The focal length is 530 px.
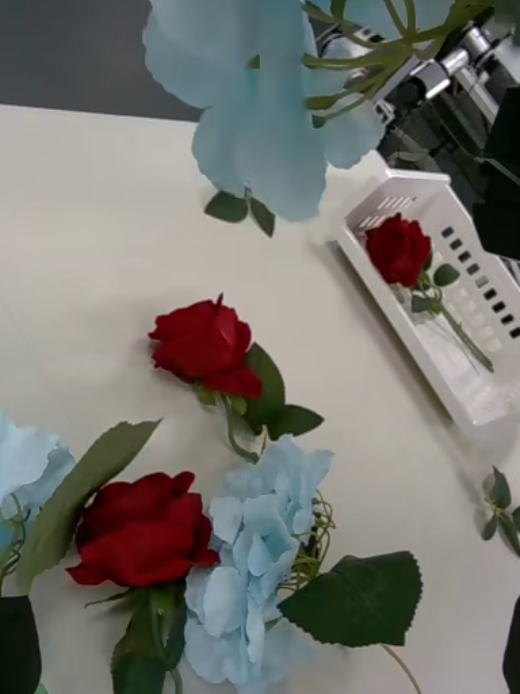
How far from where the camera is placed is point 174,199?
0.573m

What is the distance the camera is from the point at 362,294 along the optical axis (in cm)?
73.0

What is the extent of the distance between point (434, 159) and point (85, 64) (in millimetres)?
2627

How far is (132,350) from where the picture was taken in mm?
438

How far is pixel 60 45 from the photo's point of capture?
1.945 m

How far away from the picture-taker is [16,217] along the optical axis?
0.432 meters

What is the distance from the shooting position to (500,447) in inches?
30.02

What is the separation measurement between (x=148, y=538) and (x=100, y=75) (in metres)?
2.124

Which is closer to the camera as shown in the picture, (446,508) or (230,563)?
(230,563)

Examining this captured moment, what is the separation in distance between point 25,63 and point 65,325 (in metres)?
1.787

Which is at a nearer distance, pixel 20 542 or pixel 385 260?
pixel 20 542

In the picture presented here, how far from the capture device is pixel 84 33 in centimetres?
207.7

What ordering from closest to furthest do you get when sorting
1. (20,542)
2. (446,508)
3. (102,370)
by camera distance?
1. (20,542)
2. (102,370)
3. (446,508)

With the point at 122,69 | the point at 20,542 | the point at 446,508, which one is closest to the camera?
the point at 20,542

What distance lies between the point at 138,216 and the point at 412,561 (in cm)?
39.4

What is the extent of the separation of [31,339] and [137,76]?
82.71 inches

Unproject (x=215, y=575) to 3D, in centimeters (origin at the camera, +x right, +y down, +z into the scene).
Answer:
(-2.5, 12.8, 29.8)

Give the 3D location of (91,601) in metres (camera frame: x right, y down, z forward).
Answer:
(-0.102, 0.154, 0.322)

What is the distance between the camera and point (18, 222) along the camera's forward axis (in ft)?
1.409

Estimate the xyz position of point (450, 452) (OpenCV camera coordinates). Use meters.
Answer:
(0.242, 0.134, 0.668)

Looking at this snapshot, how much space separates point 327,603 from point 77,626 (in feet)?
0.481

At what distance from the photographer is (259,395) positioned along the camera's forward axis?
0.429m

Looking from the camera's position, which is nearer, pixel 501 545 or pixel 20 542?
pixel 20 542
